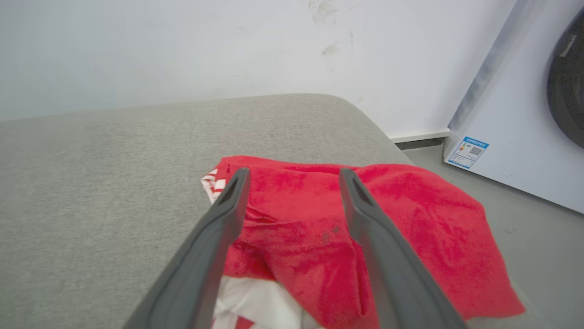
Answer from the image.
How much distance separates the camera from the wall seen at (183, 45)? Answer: 45.8 cm
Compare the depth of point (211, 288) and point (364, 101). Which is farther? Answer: point (364, 101)
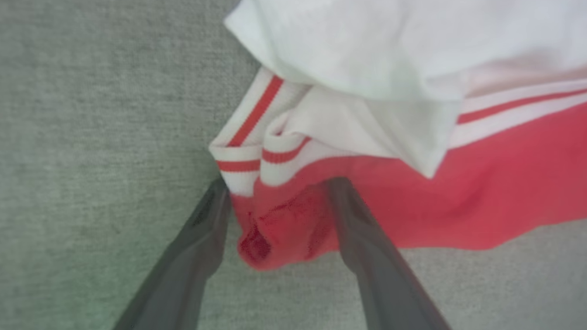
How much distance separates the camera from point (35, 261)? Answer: 8.3 cm
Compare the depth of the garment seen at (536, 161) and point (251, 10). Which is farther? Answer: the garment seen at (536, 161)
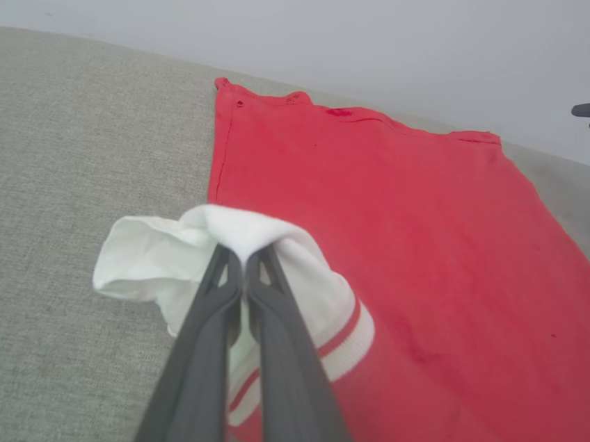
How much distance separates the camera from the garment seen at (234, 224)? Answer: 9.4 cm
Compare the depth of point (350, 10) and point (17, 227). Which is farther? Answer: point (350, 10)
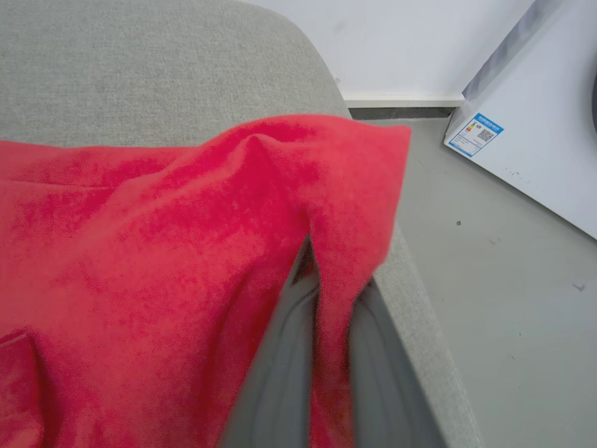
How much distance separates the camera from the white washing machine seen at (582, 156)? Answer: 63.8 cm
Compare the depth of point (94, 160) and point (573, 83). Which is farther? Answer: point (573, 83)
